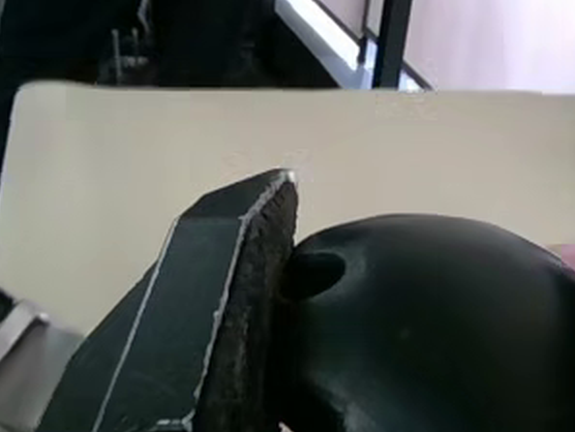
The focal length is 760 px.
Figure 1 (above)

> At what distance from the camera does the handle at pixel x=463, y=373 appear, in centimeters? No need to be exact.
7
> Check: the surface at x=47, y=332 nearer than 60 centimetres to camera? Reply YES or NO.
YES.
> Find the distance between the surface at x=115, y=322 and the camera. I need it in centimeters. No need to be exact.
7
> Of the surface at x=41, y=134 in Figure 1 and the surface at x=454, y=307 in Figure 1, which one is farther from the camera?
surface at x=41, y=134 in Figure 1
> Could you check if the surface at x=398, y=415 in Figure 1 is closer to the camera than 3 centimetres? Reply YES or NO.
NO.
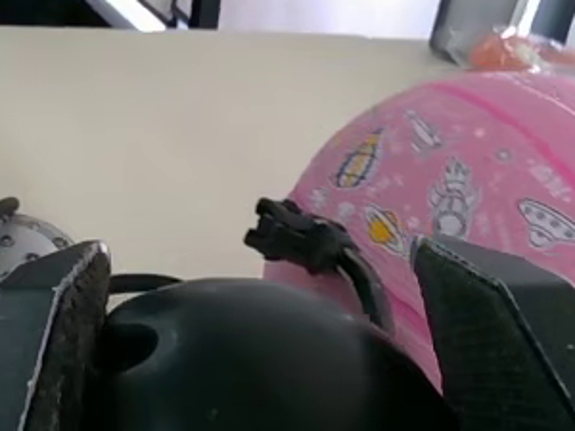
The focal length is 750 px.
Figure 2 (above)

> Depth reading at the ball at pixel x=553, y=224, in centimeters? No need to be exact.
22
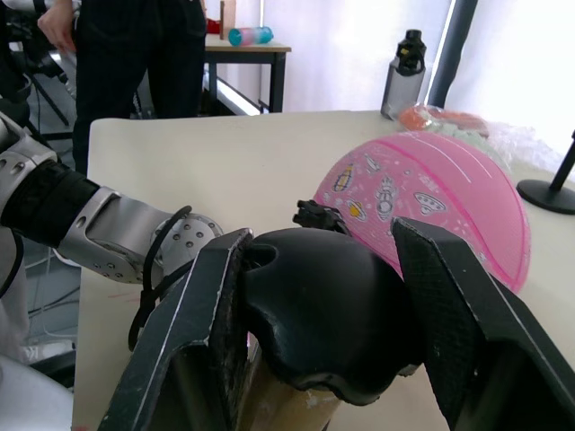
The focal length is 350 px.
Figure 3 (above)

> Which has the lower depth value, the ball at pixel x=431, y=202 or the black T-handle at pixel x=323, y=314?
black T-handle
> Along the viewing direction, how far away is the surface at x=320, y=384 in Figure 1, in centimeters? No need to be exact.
7
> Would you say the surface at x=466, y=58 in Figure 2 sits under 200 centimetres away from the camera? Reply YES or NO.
YES.
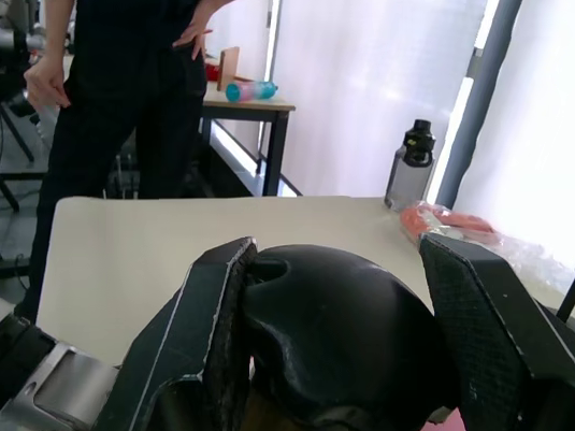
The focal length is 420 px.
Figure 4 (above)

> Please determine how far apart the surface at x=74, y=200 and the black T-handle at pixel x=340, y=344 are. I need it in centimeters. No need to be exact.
83
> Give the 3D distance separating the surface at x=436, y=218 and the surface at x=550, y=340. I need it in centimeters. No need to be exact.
76
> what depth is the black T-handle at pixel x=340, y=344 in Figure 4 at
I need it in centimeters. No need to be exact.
7
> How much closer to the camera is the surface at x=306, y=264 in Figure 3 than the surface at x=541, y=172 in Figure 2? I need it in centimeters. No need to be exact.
15
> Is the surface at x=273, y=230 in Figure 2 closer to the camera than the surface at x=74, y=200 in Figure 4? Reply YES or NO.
YES.
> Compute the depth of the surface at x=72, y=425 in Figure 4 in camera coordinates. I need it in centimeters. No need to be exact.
30
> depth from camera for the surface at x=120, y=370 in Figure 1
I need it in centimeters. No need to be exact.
6
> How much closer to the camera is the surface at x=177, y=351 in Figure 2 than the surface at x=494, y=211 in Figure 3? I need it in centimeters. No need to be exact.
14
